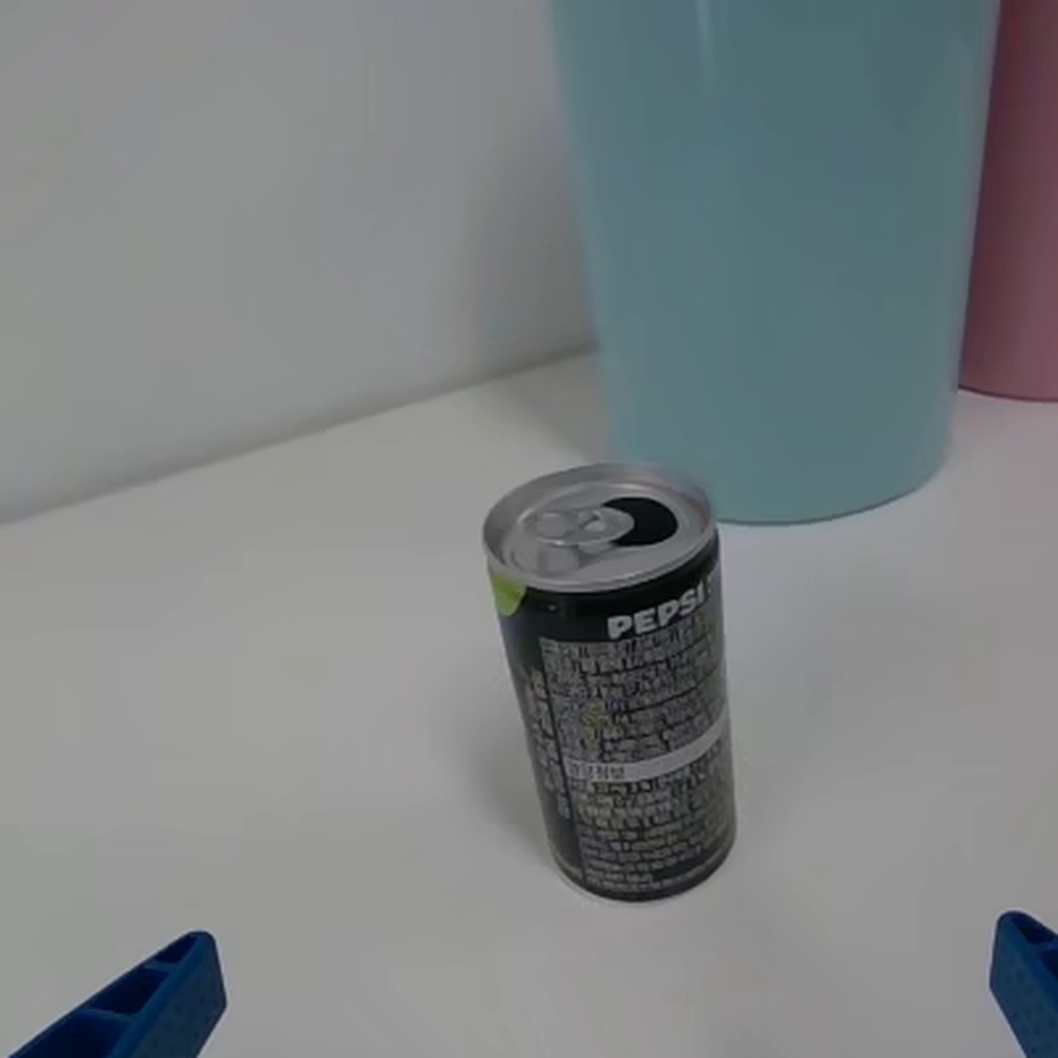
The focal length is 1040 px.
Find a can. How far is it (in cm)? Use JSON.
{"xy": [617, 698], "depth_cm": 22.9}
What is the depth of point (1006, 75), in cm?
39.6
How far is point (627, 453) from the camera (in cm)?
43.6
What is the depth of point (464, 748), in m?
0.331
